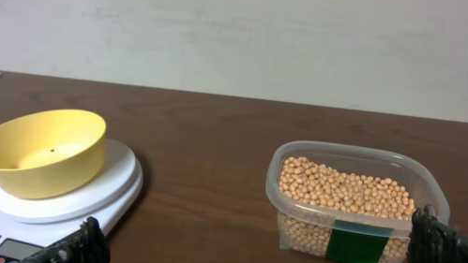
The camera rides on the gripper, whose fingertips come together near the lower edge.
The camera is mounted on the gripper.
Q: How far away is the bowl at <38, 153> from the hand's fingertips? Tell me briefly.
A: Around 33.7 centimeters, I'd say.
Q: Can you tell me the distance from the gripper's fingers to the scale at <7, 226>? Tell me briefly.
A: Roughly 29.5 centimeters.
